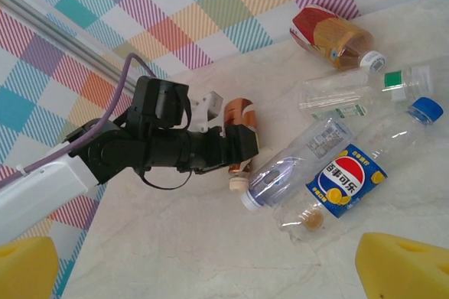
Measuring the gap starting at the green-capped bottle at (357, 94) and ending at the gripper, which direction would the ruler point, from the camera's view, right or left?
left
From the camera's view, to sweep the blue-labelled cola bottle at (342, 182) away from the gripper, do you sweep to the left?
no
